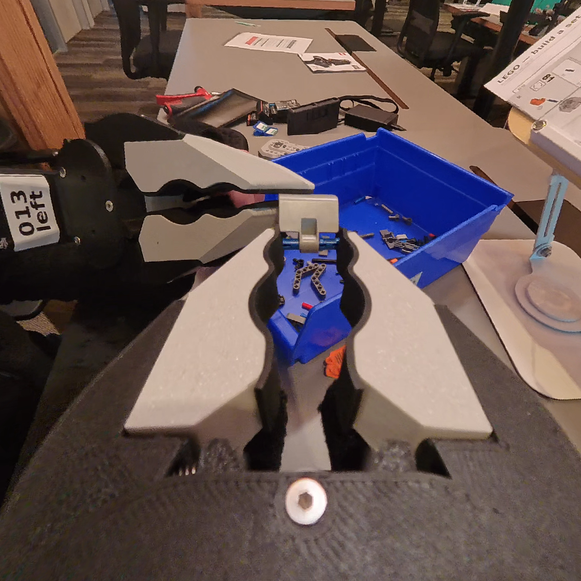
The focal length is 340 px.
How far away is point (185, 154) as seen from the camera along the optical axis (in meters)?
0.157

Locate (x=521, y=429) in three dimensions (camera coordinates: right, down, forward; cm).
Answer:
(4.3, 2.5, 6.3)

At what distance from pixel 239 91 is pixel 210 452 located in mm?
879

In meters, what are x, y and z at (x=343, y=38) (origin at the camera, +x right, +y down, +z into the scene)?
(0.209, -0.999, 1.274)

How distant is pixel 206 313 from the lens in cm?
9.1

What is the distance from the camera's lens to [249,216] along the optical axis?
14.8cm

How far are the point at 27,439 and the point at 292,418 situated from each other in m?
0.204

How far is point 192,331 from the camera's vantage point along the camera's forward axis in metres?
0.086

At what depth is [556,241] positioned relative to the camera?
461mm

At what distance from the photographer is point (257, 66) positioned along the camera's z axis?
1.003 meters

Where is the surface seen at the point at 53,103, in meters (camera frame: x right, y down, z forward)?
(-0.389, -0.311, 0.568)

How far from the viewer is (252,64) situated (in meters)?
1.011

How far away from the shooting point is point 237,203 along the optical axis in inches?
7.97

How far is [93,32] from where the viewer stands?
3.966m

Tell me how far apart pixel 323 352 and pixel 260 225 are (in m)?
0.229
